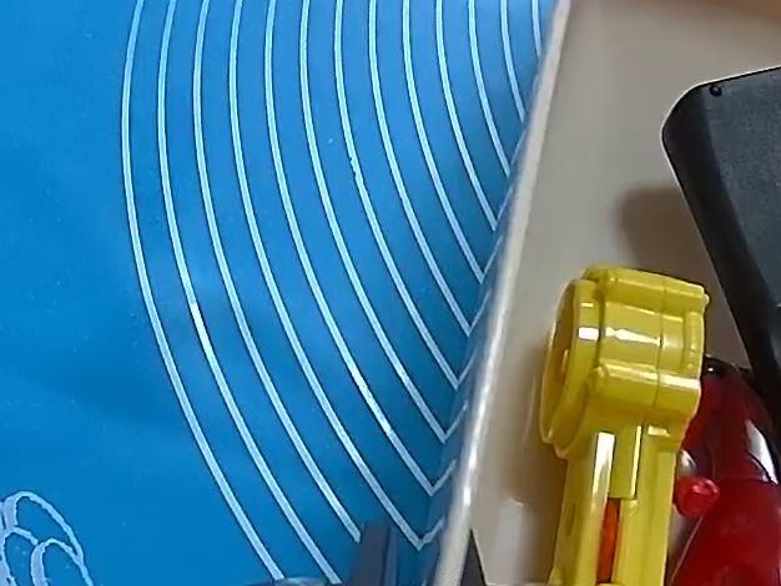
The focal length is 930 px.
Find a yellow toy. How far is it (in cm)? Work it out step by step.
Pixel: (618, 394)
Edges: (541, 434), (678, 455)
Apparent size = sqrt((678 - 541)^2 + (455 - 434)^2) = 139 px
True size ≈ 2.8 cm
Distance = focal length * true size / apparent size = 930 * 2.8 / 139 = 18.7 cm
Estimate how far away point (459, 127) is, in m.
0.252
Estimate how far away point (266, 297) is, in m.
0.223
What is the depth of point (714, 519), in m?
0.186
